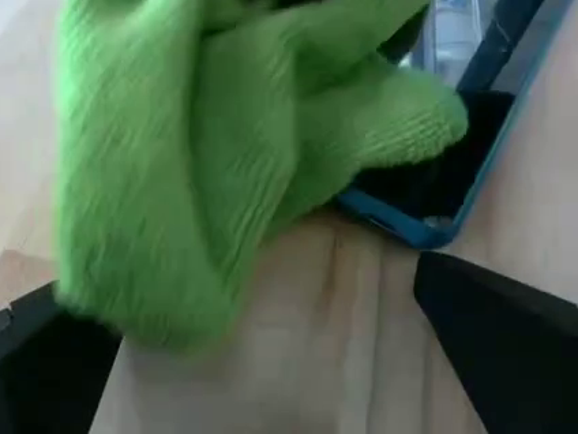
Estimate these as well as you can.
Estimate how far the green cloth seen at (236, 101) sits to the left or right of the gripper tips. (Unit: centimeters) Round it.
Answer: Roughly 1 cm left for the green cloth seen at (236, 101).
